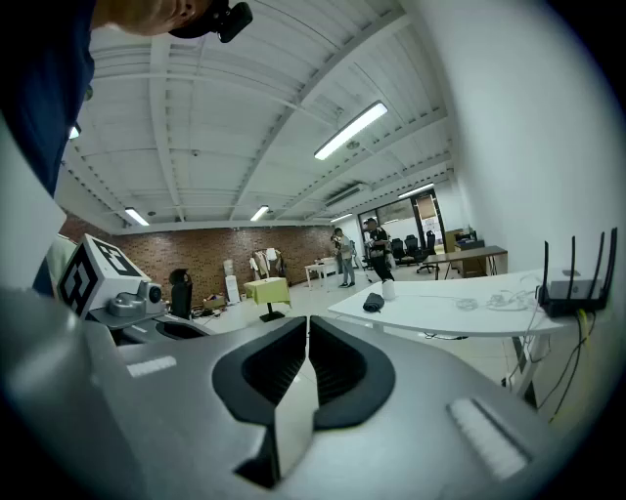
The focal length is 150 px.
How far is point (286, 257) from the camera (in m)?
5.548
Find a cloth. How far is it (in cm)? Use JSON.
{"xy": [270, 290], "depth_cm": 241.2}
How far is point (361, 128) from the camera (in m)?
1.478
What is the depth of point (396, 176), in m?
3.665
